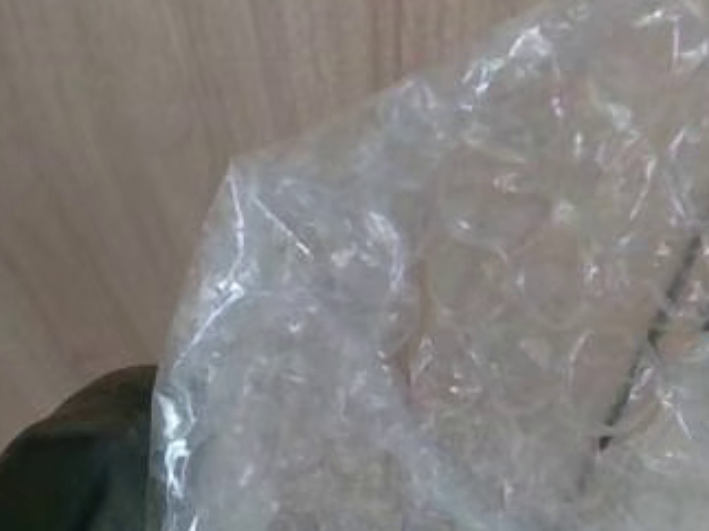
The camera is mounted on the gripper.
Assess if the surface at 117,88 is at a larger distance from the camera than the surface at 670,317.
yes
Assess if the surface at 132,31 is at a larger distance from the camera than the surface at 343,400.
yes
Assess if the surface at 91,505 is at a larger distance from the camera than the surface at 31,161.
no
Give the depth of the surface at 659,308 relative to the camera. In millimeters, please.
104 mm
Give the 3D distance separating the surface at 91,505 and the surface at 31,161. In millimeters, please.
212 mm
how far away is the surface at 659,308 from the surface at 132,31
In millimeters, please.
156 mm
